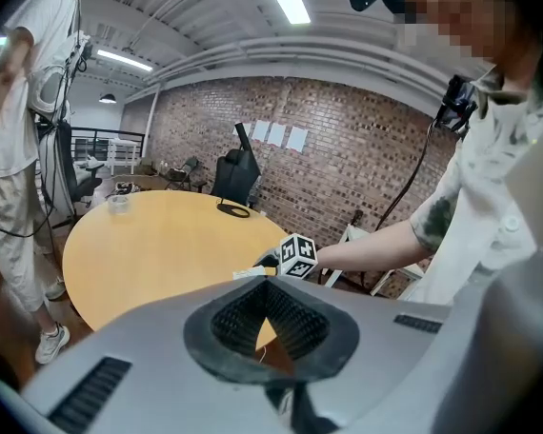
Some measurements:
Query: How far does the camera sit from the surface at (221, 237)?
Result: ~0.59 meters
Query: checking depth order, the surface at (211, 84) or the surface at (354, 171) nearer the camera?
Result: the surface at (354, 171)
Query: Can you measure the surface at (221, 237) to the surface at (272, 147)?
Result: ~1.57 meters
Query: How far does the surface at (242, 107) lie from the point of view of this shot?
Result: ~1.81 meters
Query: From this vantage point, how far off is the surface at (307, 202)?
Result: ~1.76 meters
